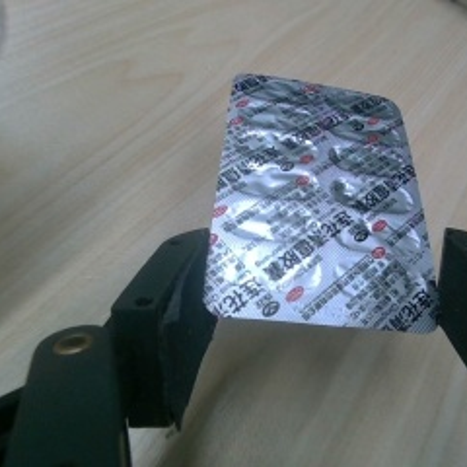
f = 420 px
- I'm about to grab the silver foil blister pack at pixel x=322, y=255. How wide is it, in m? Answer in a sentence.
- The silver foil blister pack at pixel x=322, y=255 has a width of 0.048 m.
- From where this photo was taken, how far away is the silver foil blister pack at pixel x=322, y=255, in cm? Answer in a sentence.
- The camera is separated from the silver foil blister pack at pixel x=322, y=255 by 9.0 cm.
